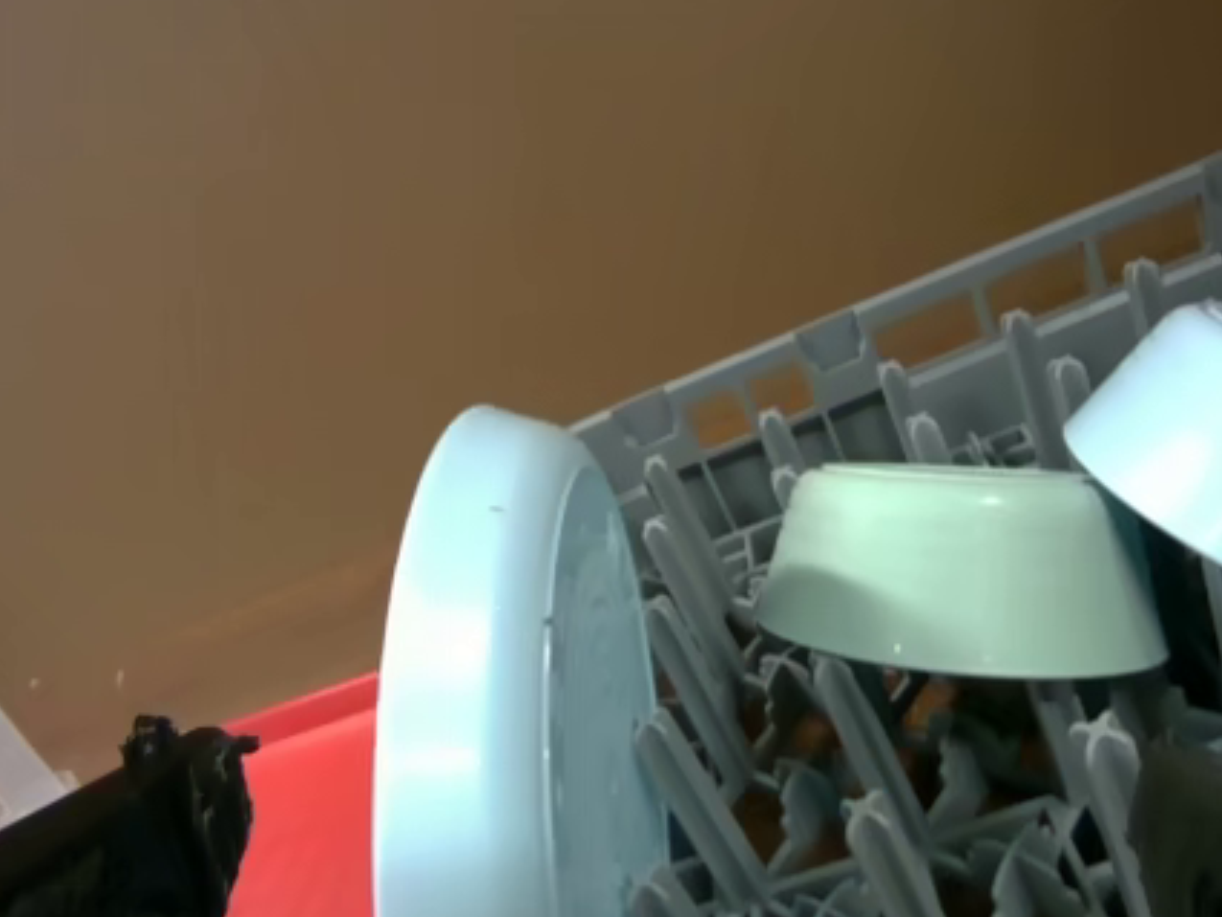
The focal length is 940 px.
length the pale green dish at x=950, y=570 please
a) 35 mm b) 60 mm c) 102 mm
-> c)
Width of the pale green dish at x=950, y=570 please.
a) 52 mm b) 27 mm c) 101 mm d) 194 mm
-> a)
